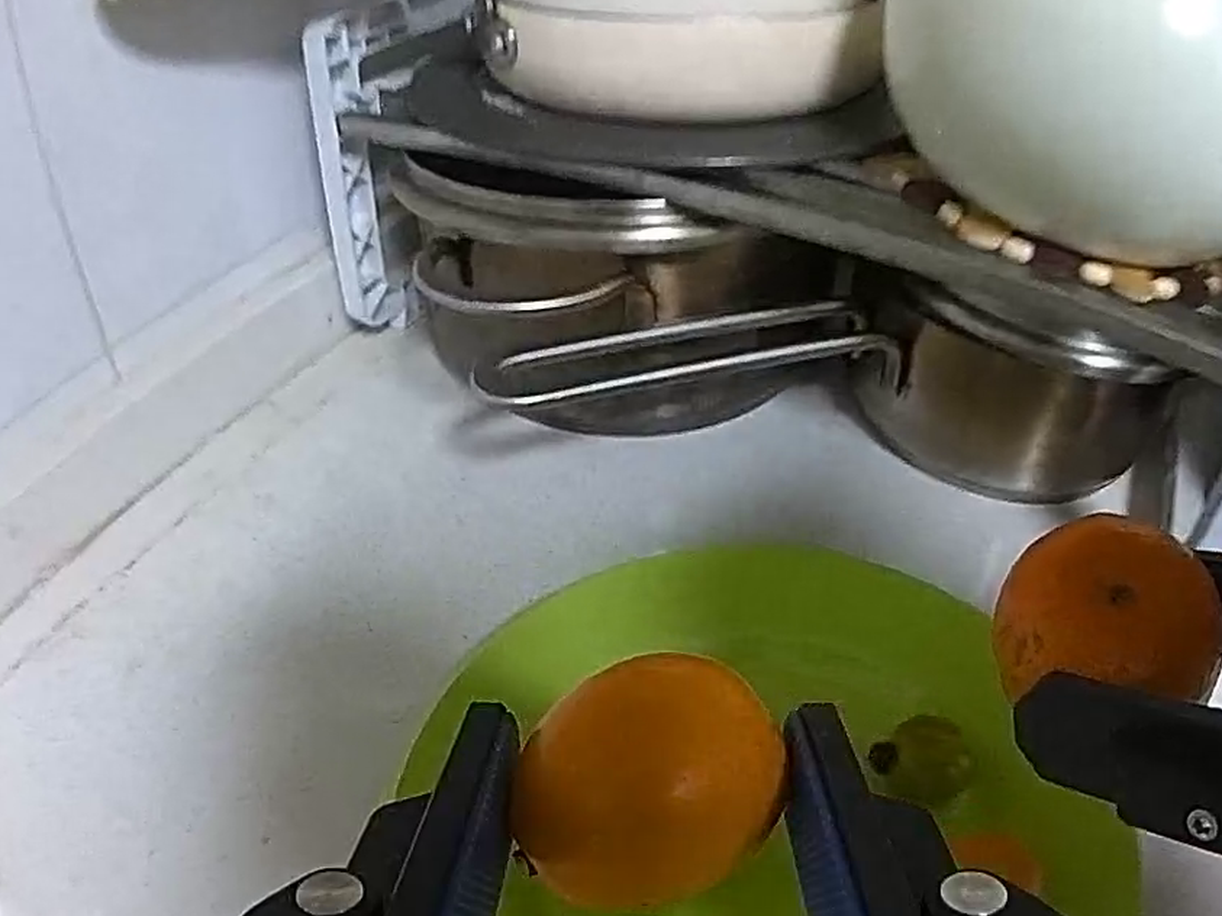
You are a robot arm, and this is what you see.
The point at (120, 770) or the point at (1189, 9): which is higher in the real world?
It's the point at (1189, 9).

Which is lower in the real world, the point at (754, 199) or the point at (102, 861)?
It's the point at (102, 861).

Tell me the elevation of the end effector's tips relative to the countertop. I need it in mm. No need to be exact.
I'd estimate 135 mm.

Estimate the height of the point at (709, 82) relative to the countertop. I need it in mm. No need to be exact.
It's 155 mm up.

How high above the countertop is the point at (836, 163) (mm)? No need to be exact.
Its height is 131 mm.

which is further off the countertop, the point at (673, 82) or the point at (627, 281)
The point at (673, 82) is higher.

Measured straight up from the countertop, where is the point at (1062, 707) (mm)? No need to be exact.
Its height is 148 mm.

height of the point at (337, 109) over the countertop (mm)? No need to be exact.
It's 130 mm up.

